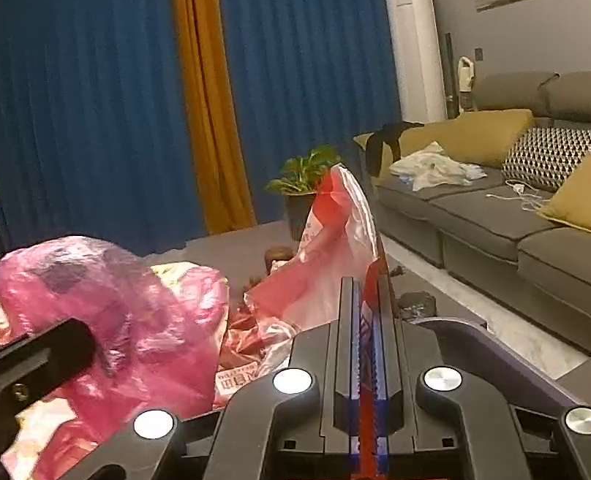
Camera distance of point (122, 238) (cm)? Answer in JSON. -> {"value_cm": 307.2}
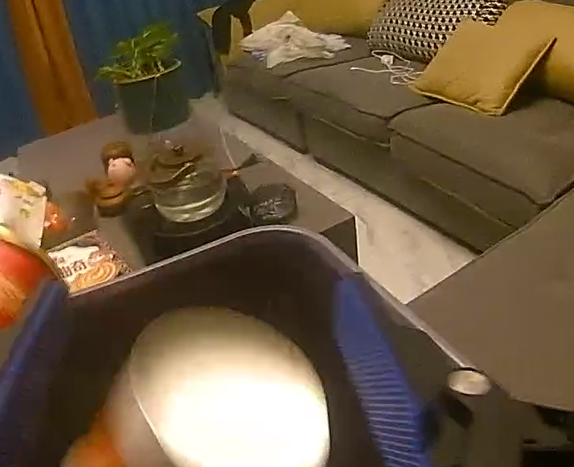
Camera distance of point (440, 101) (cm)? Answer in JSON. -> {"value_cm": 149.2}
